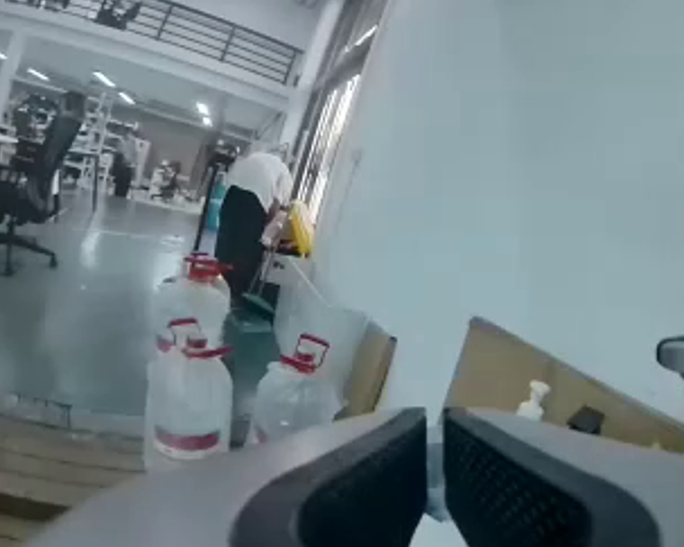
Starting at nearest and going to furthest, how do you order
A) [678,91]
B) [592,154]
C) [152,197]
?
[678,91] → [592,154] → [152,197]

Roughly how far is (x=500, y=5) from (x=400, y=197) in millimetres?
902

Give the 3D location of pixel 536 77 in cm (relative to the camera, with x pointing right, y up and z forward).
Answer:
(55.3, 58.0, 79.5)

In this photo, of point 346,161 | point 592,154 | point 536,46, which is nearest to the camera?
point 592,154

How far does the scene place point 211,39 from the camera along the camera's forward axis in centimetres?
554.6

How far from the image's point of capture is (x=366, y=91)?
214.3cm

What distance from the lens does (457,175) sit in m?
1.097

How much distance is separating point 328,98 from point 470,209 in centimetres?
403.5

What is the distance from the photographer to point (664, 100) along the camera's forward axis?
44.5 centimetres

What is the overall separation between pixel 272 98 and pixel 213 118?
1.331 metres

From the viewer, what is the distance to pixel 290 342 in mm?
1953

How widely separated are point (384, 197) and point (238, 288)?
126.9 cm

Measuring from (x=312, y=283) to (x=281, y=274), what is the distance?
24.3 cm

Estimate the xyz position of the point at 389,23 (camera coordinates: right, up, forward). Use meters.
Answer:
(0.263, 1.783, 2.061)

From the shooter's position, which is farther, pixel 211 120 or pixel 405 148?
pixel 211 120

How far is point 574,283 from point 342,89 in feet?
13.046

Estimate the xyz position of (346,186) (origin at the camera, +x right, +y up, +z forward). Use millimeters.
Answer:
(18, 541, 2106)

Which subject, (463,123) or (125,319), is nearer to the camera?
(463,123)

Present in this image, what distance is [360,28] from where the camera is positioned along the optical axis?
13.678 ft

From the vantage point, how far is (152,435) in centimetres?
102.9

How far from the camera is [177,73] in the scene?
17.983ft

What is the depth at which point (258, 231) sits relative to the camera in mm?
2331
